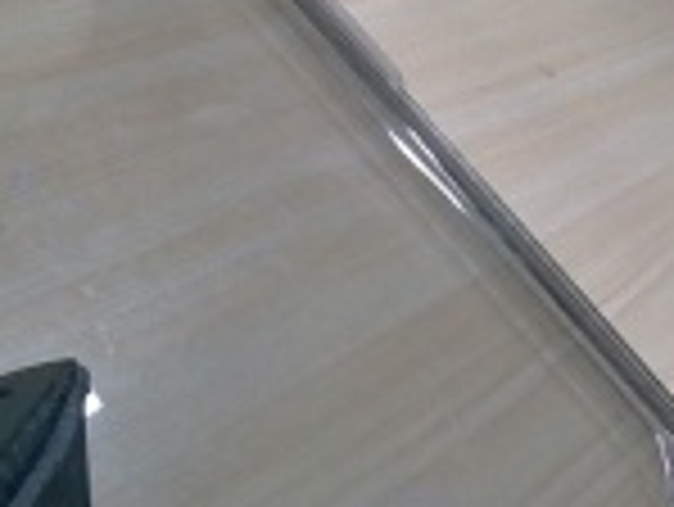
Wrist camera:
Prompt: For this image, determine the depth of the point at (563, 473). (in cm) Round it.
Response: It's 20 cm away.

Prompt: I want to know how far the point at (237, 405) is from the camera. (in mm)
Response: About 177 mm from the camera.

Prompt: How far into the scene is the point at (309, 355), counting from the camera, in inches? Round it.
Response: It's about 8 in away.

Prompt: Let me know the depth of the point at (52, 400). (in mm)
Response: Estimated at 90 mm.

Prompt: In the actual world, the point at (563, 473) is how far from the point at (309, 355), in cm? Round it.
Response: Somewhere around 6 cm.

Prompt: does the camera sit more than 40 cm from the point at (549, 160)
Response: Nope.

